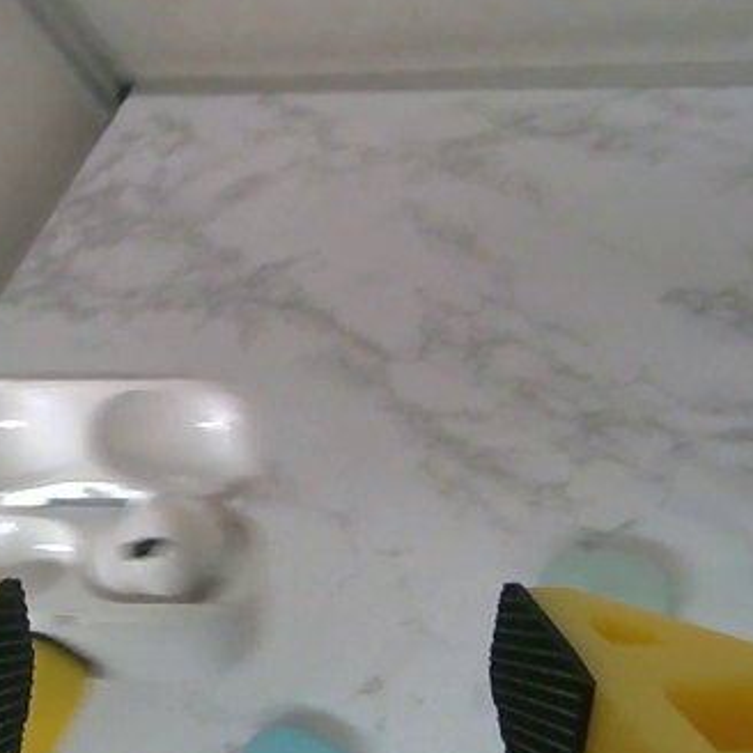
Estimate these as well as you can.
Are my finger tips less than 3 cm off from the white charging case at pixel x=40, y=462? Yes or no? -> No
In which lateral direction, left or right, does the white earbud sit relative to the gripper? Answer in a sentence. -> Pretty sure it's left.
